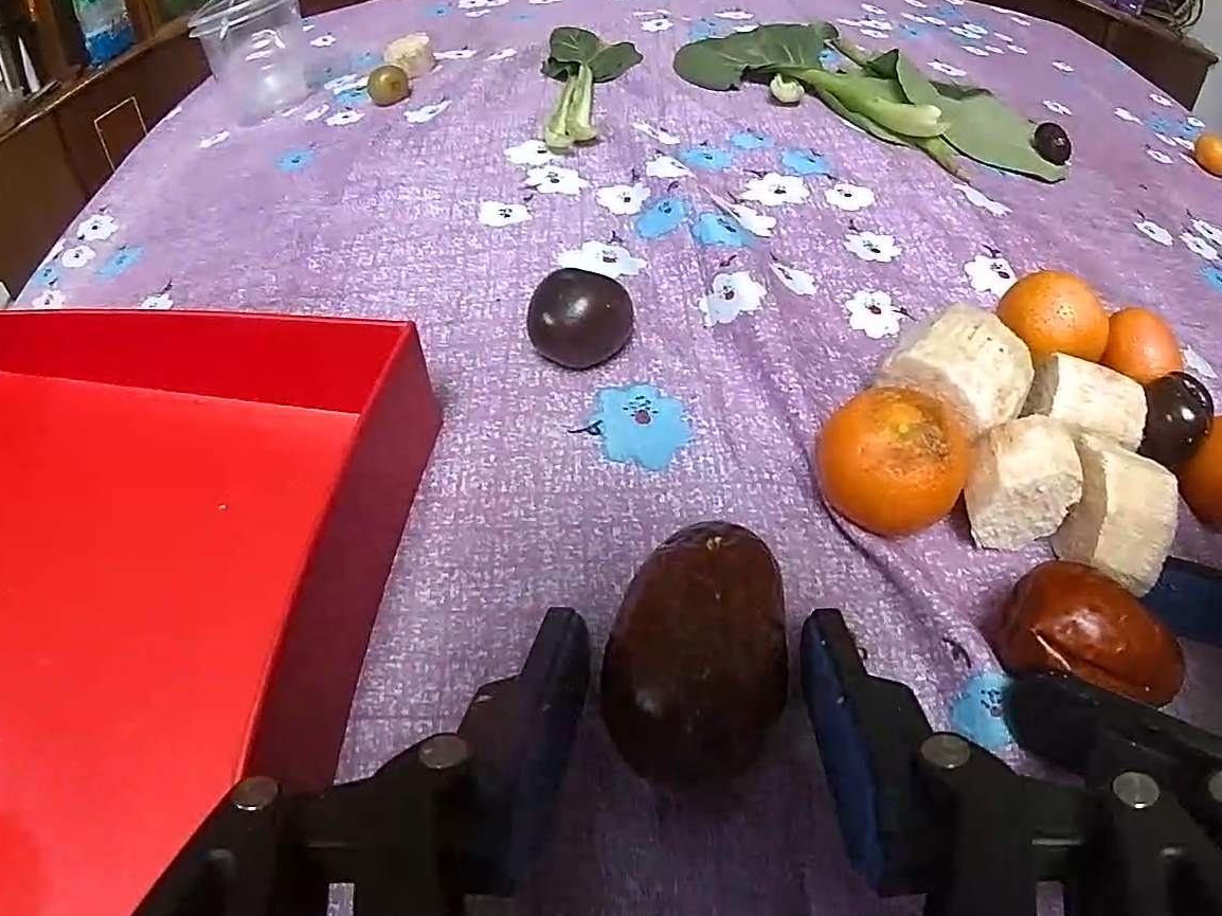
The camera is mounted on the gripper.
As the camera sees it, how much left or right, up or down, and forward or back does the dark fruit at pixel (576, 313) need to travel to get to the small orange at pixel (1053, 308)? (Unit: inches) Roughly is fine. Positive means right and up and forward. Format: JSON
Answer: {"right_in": 5, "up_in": 0, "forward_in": 0}
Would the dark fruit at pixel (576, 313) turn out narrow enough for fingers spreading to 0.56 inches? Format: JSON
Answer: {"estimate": false}
